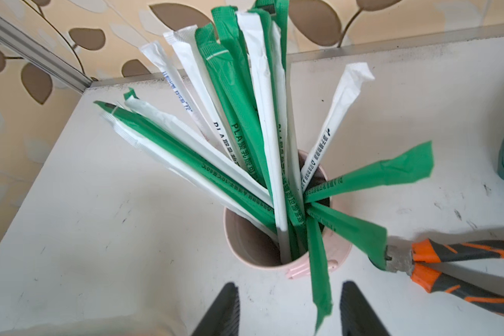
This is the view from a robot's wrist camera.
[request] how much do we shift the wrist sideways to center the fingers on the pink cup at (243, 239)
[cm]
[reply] Roughly 3.9 centimeters left.
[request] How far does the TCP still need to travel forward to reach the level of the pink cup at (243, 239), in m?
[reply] 0.104 meters more.
